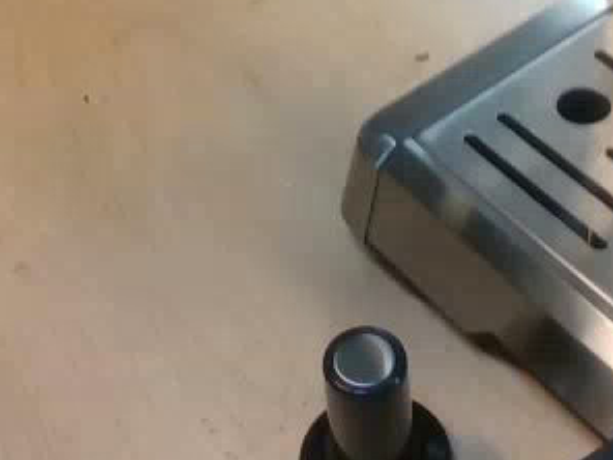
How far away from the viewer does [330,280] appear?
1.554 feet

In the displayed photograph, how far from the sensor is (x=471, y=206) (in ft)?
1.372

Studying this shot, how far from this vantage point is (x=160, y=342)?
1.522 ft

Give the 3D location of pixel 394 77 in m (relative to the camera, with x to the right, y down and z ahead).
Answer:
(0.038, -0.066, 0.540)

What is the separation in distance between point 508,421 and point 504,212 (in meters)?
0.072

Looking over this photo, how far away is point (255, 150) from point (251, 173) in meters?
0.012

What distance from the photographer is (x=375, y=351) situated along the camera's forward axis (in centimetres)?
36.9

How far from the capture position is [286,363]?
45.2 centimetres

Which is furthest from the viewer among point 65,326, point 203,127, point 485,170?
point 203,127

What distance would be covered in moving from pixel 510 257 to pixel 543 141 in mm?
50

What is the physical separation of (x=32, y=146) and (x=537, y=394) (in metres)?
0.238

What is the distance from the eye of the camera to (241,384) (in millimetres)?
449

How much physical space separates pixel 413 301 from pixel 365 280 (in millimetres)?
20

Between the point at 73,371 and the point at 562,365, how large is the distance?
0.175m

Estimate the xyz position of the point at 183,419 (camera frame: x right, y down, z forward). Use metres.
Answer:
(-0.043, 0.065, 0.442)

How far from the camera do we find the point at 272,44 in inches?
22.07

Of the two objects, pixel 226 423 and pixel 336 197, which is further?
pixel 336 197

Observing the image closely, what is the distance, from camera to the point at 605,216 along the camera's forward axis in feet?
1.344

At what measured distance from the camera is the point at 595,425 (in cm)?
40.0

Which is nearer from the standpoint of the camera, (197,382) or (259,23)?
(197,382)

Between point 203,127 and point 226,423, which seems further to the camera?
point 203,127

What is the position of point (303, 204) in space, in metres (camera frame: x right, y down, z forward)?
(-0.001, -0.010, 0.499)

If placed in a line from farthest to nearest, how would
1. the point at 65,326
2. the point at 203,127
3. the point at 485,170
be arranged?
the point at 203,127 → the point at 65,326 → the point at 485,170
